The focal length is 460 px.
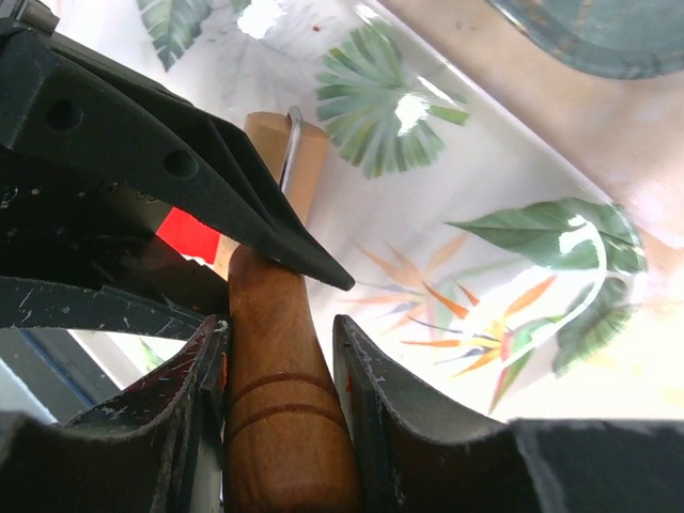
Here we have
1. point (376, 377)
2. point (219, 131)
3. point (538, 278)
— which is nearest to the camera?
point (376, 377)

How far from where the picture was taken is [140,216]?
0.171 meters

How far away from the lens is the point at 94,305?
0.436ft

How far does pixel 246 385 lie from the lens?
0.348 ft

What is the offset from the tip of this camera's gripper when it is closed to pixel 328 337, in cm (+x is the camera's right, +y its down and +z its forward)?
(0.9, 2.6, 12.3)

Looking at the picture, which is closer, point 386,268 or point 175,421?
point 175,421

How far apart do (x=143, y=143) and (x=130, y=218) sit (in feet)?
0.206

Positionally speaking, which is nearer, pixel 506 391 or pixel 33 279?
pixel 33 279

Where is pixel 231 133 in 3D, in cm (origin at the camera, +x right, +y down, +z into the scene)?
(-4.2, -4.7, 17.2)

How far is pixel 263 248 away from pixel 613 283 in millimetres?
152

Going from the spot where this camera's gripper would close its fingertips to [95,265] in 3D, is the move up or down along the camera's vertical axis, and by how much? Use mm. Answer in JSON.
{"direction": "up", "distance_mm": 19}

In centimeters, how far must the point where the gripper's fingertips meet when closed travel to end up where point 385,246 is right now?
10.5

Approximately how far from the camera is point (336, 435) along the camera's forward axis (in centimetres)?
9.6

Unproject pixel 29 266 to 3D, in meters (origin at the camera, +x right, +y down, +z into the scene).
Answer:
(-0.088, 0.003, 0.122)

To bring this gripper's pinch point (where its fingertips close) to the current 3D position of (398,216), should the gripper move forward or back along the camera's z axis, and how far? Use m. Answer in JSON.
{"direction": "forward", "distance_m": 0.087}

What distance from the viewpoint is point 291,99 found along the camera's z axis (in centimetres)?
23.6

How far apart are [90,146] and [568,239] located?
19.2 cm

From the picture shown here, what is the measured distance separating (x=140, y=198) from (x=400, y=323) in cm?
14.8

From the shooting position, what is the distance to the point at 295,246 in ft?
0.514

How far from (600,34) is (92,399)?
42.4 cm

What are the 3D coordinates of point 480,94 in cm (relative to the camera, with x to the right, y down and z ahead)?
(6.0, -7.0, 20.7)

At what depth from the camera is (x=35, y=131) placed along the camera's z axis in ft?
0.300

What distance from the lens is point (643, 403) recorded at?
22.4 cm

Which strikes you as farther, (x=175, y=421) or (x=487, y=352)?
(x=487, y=352)

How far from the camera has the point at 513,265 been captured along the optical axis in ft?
0.729

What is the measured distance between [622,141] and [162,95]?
178 mm

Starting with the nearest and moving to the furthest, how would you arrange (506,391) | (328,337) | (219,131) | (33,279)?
(33,279), (219,131), (506,391), (328,337)
